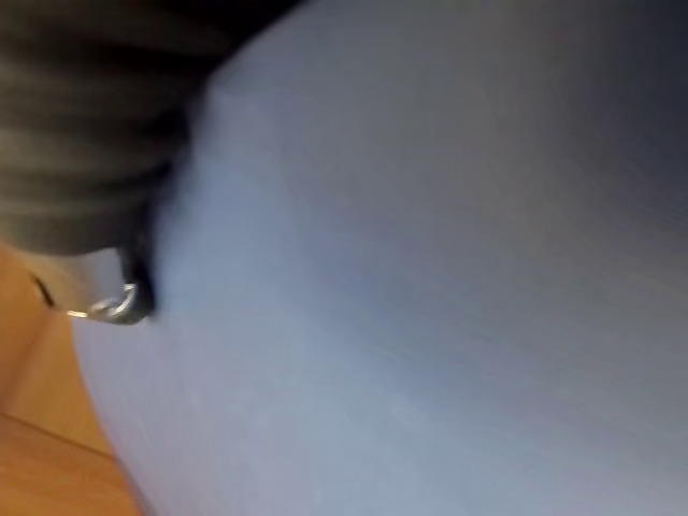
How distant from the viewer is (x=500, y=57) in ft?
0.14

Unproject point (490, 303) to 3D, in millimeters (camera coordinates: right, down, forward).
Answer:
(22, 5, 47)

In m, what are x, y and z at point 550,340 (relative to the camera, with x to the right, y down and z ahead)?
(0.029, 0.009, 0.044)

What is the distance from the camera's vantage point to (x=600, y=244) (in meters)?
0.04

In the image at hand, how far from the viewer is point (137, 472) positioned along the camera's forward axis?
13.3cm

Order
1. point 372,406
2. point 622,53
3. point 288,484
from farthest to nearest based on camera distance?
point 288,484, point 372,406, point 622,53

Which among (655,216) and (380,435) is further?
(380,435)

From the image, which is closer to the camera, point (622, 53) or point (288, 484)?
point (622, 53)

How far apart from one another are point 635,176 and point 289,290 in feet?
0.18

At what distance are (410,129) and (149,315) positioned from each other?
3.62 inches

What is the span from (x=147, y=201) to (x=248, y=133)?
0.03m

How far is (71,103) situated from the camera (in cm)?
5.8

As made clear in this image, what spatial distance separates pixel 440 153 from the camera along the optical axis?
4.7cm

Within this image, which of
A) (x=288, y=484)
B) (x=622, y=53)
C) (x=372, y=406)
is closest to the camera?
(x=622, y=53)

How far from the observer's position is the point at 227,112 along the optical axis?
6.5cm

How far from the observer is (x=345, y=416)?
0.210ft

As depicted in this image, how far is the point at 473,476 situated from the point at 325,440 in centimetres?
3.0

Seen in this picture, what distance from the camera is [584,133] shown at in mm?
41

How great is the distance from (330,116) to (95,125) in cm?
4.7

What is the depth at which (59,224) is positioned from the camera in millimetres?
70

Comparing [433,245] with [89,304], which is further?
[89,304]

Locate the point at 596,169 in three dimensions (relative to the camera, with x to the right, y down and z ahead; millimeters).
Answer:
(32, -12, 41)

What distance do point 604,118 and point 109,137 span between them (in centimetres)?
8.1
